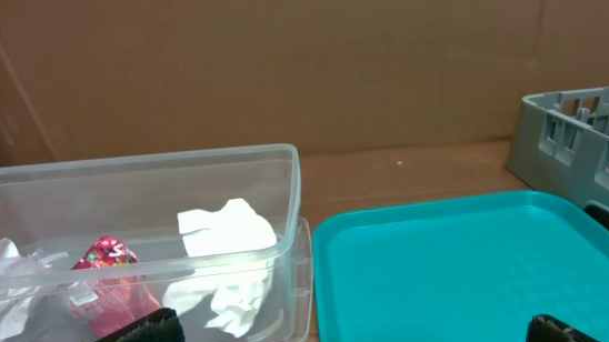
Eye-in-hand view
Query: Hey, is the red wrapper within 5 inches of your fingertips right now?
Result: No.
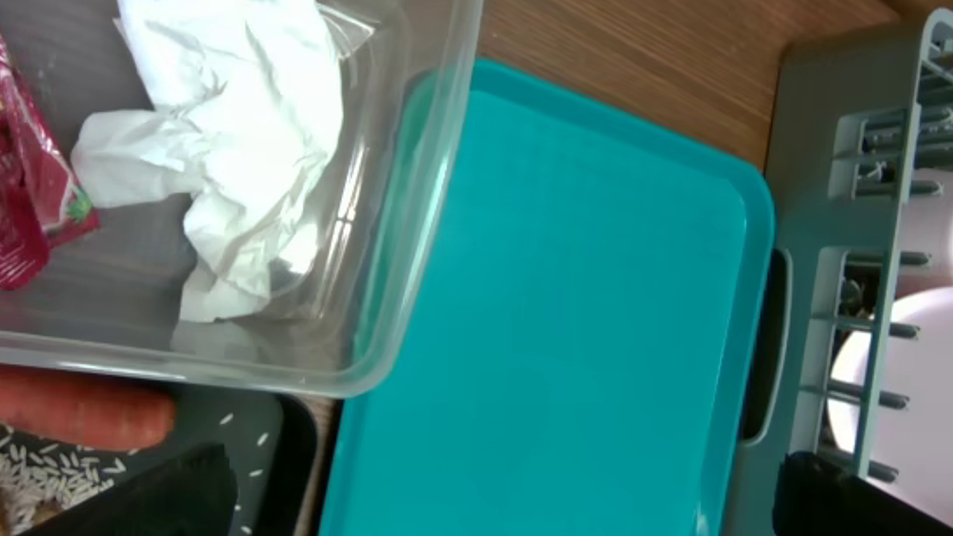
Query: Hey, is the red wrapper within 7 inches of your fingertips right now?
Result: No.
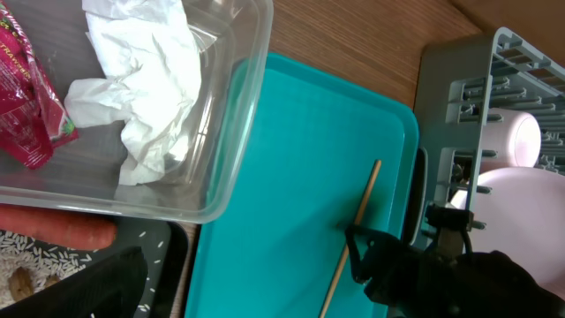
Query: Hey, is the red wrapper within 20 inches of your fingertips right now?
Result: Yes.
